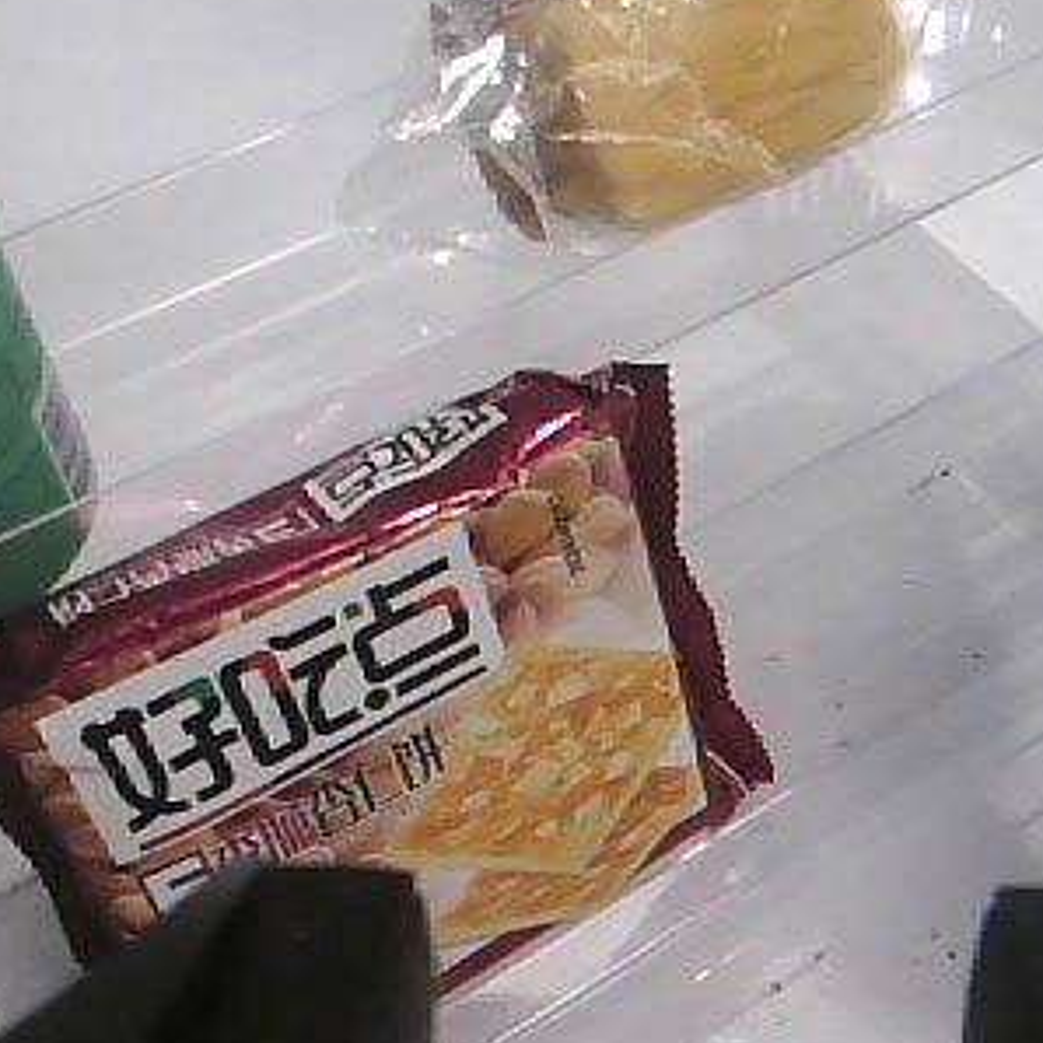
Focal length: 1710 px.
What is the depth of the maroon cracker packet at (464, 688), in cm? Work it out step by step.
Physical size ≈ 13.7 cm
Edges: (50, 885), (692, 580)
Size in pixels = √((692 − 50)² + (885 − 580)²) = 711 px
Distance from the camera = focal length × physical size ÷ size in pixels = 1710 × 13.7 ÷ 711 = 32.9 cm
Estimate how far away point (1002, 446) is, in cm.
49.2
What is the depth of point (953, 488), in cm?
48.2
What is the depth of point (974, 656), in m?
0.447
